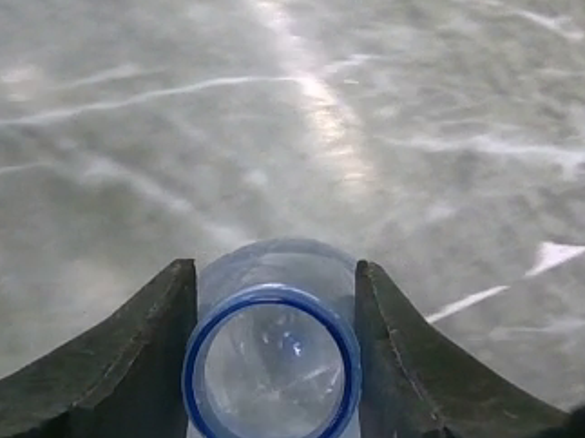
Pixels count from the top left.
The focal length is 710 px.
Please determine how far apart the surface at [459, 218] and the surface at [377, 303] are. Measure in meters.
About 0.176 m, straight-line.
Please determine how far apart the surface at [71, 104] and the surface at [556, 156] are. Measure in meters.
About 0.203 m, straight-line.
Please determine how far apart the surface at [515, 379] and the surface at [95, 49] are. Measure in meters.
About 0.220 m, straight-line.
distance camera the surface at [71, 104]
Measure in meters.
0.302 m from the camera.
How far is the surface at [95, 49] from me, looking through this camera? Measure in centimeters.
Depth: 30.2 cm.
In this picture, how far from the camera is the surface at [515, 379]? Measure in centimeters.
I'd estimate 28.2 cm.
